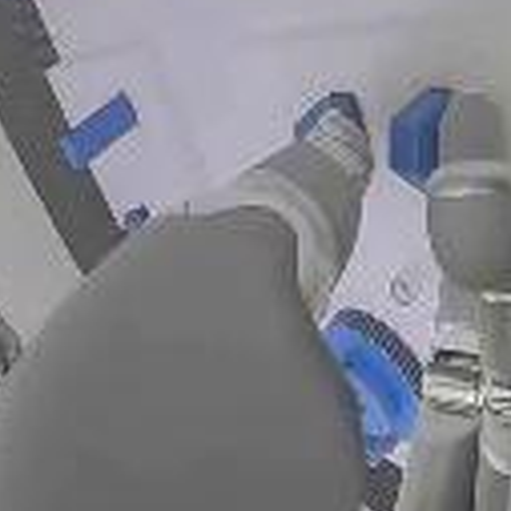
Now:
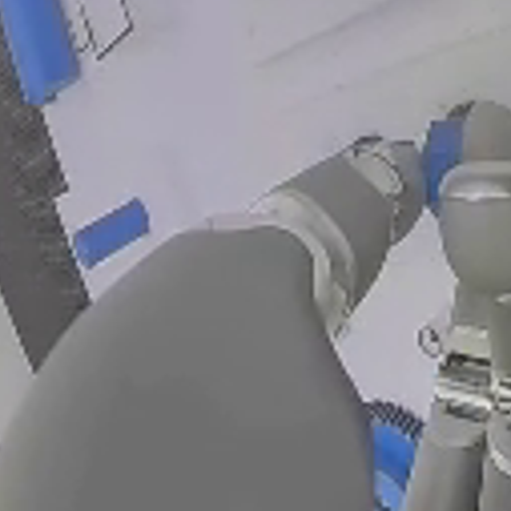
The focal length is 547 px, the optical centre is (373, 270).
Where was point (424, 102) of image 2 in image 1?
[402, 67]
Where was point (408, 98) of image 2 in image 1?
[385, 56]
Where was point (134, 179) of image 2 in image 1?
[119, 75]
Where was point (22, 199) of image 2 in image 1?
[14, 57]
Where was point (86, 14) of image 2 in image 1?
out of view
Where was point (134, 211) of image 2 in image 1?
[122, 105]
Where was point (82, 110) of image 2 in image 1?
out of view
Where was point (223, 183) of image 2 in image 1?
[204, 92]
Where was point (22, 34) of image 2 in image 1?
out of view
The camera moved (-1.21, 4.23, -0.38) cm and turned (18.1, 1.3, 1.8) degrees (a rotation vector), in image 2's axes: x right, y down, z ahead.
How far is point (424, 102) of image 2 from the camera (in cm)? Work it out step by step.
Match in image 1: (402, 67)
Lens distortion: too large to triangulate
Estimated depth ≈ 15.6 cm
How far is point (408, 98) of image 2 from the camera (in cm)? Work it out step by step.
Match in image 1: (385, 56)
Lens distortion: too large to triangulate
Estimated depth ≈ 15.9 cm
